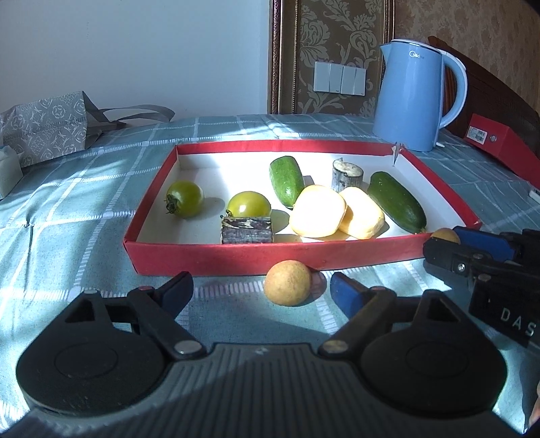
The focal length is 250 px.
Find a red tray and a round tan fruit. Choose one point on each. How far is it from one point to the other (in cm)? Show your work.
Red tray: pixel (236, 259), depth: about 15.8 cm
Round tan fruit: pixel (287, 283), depth: about 14.3 cm
Offset in the image plane: about 3.3 cm
Depth offset = 15.8 - 14.3 = 1.5 cm
Distance = sqrt(offset in the image plane^2 + depth offset^2) = sqrt(3.3^2 + 1.5^2) = 3.6 cm
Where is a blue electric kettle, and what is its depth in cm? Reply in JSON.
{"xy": [409, 98], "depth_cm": 40.0}
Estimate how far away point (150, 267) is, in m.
0.16
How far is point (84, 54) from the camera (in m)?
0.47
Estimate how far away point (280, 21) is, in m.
0.50
